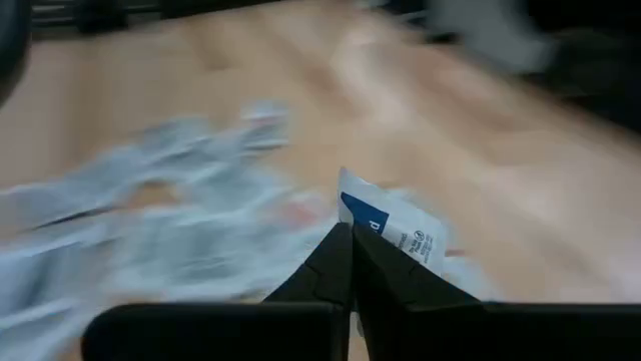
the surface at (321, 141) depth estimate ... 249 millimeters.
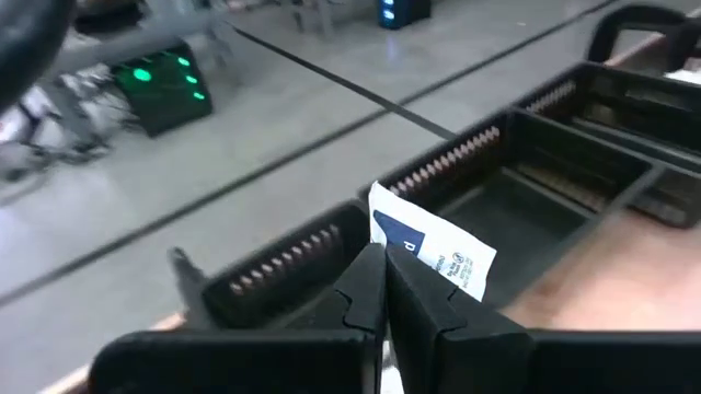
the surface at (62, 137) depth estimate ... 2209 millimeters.
